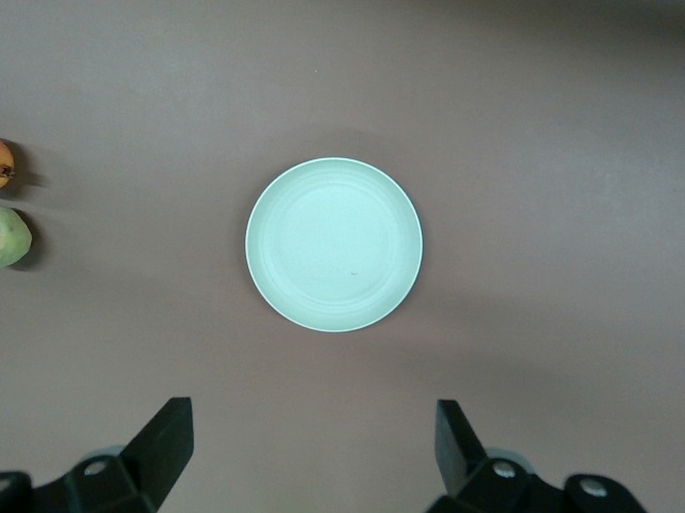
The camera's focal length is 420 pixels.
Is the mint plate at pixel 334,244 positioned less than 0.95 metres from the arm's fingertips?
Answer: yes
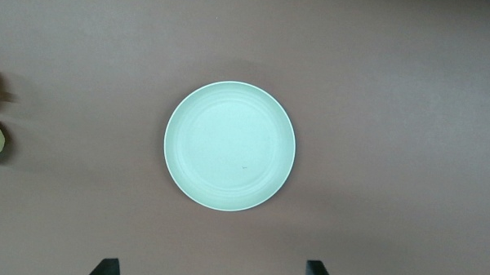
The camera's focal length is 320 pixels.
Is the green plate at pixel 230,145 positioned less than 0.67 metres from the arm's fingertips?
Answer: yes
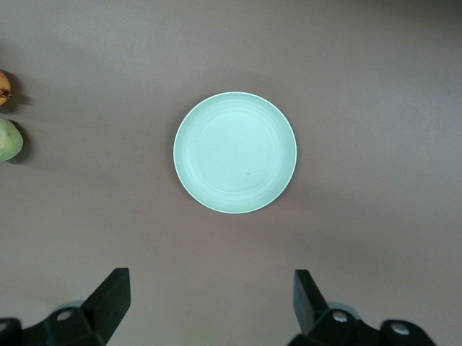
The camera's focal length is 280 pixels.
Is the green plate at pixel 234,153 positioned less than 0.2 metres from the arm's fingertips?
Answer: no
